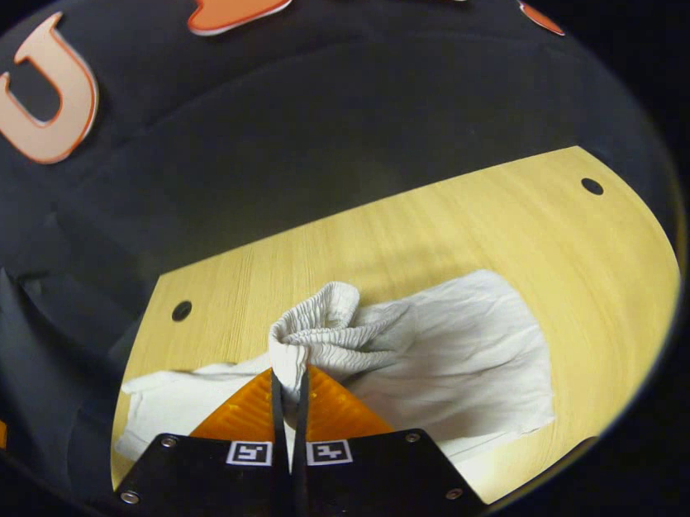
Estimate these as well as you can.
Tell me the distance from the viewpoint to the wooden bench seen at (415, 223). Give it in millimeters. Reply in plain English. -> I'd estimate 301 millimetres.
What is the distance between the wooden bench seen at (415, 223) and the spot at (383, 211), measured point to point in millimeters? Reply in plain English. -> Roughly 49 millimetres in a straight line.
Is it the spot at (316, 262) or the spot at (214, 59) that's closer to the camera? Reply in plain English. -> The spot at (214, 59), by the look of it.
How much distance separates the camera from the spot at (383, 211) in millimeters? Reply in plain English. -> It's roughly 330 millimetres from the lens.
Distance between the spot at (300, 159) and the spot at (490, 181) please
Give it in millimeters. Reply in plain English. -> Around 252 millimetres.
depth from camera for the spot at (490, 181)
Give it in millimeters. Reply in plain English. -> Somewhere near 307 millimetres.
